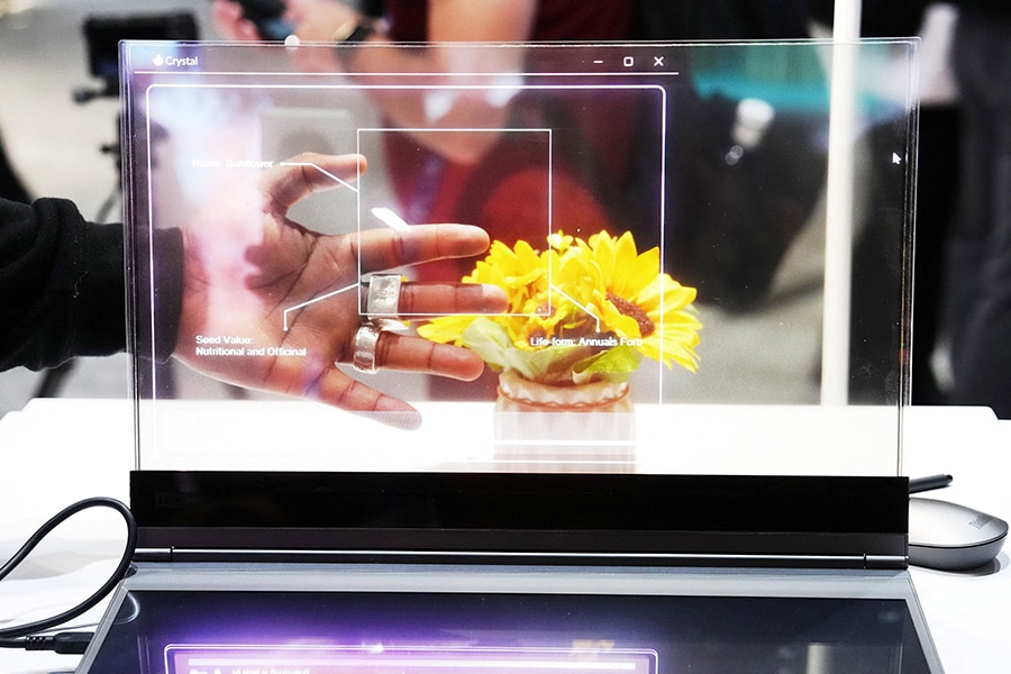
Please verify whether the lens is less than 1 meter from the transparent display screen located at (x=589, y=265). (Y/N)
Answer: Y.
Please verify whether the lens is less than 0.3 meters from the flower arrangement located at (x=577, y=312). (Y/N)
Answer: N.
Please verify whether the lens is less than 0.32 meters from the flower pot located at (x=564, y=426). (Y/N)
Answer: N.
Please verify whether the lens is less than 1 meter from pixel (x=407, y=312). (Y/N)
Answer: Y.
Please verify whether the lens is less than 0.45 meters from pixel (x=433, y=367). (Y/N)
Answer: N.
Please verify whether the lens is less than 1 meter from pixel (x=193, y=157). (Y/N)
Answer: Y.
